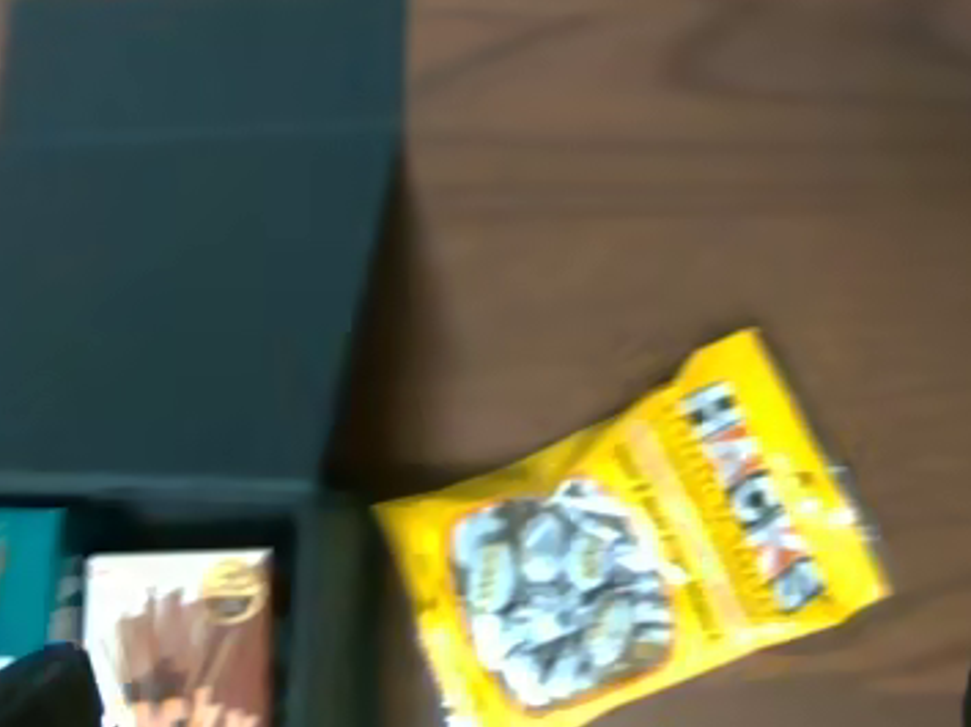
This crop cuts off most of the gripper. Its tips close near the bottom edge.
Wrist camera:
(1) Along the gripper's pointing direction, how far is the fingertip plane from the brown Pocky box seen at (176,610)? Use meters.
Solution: Roughly 0.202 m.
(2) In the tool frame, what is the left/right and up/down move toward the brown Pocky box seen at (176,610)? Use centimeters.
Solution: Left by 13.3 cm and down by 15.1 cm.
